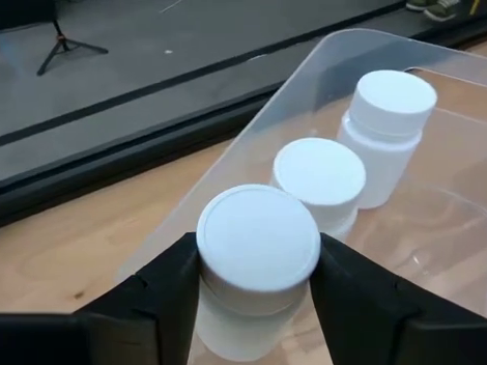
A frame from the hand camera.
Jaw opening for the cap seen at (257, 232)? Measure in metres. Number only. 0.033
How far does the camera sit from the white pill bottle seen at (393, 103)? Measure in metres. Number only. 0.150
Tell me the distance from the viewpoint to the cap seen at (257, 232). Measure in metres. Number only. 0.093
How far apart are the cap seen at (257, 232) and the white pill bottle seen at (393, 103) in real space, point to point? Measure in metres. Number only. 0.103
